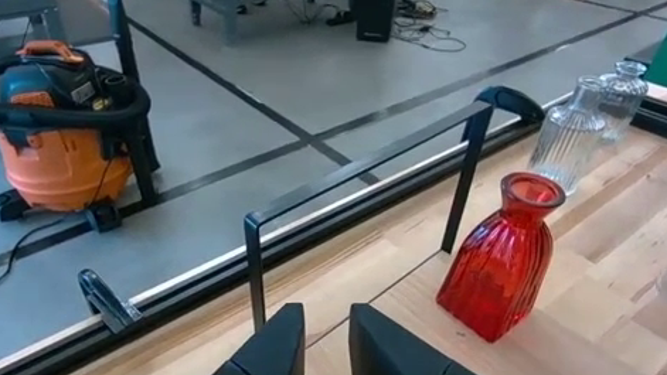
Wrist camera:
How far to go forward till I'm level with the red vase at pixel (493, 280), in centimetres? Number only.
18.6
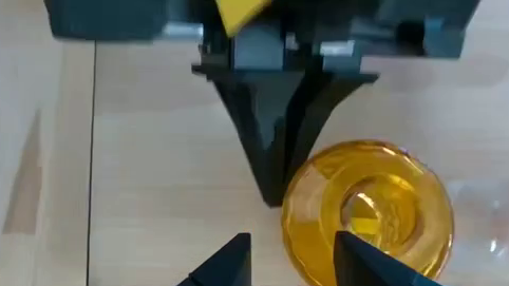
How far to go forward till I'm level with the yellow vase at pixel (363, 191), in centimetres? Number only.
4.5
